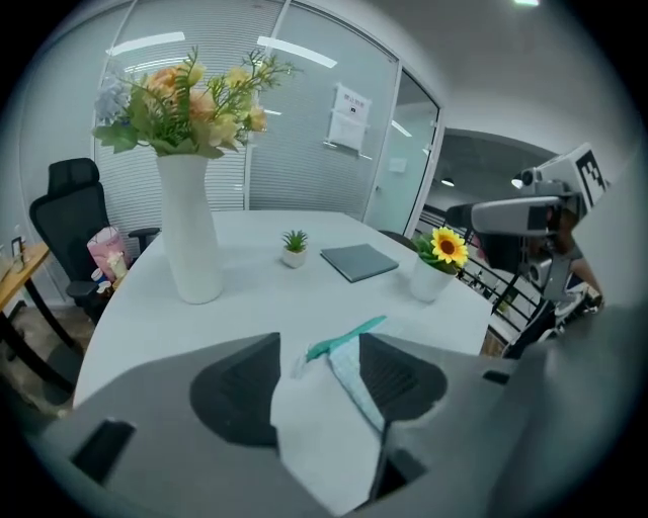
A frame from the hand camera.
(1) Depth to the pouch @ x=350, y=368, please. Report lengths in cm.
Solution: 16.8
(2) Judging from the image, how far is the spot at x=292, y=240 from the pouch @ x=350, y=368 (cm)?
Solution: 28.6
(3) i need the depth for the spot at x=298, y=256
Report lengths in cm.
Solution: 35.6
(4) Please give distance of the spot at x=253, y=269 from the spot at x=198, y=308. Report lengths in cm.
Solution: 14.8
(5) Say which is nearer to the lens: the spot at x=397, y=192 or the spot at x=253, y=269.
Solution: spot at x=253, y=269
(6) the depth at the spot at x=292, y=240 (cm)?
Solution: 35.6
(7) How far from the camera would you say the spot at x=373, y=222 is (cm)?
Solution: 212.1
